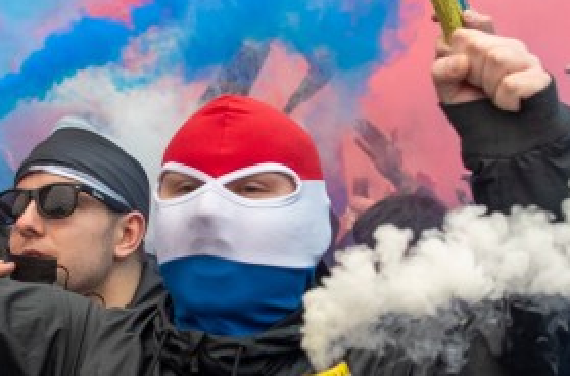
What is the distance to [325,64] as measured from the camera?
5082mm

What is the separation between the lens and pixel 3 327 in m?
2.46

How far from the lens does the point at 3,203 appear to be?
152 inches

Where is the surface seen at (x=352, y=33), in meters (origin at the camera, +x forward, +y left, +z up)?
(5.01, -0.23, 0.53)

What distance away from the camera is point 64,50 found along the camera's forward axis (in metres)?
4.88

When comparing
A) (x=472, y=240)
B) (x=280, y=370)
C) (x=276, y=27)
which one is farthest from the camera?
(x=276, y=27)

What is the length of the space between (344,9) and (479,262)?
3.03m

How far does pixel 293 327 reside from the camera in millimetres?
2444

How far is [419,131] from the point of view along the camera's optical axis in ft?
17.2

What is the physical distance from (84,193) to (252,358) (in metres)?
1.43

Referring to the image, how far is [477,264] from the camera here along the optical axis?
2.01 metres

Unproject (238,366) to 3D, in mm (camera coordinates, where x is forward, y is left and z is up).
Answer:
(2366, 76, -291)

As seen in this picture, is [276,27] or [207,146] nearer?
[207,146]

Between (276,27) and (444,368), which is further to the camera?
(276,27)

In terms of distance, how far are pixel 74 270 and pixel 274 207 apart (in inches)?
49.3

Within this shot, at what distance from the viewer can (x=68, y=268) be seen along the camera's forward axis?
363 cm

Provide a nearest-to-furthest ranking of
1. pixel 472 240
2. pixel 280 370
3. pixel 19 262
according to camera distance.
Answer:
pixel 472 240, pixel 280 370, pixel 19 262

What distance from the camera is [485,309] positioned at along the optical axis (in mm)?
2077

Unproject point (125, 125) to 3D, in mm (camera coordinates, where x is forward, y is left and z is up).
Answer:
(5013, 544, 213)

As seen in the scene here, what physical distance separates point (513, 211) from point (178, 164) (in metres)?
0.75

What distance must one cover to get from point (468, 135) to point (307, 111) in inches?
120

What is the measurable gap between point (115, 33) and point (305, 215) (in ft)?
8.35

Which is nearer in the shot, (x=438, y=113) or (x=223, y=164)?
(x=223, y=164)
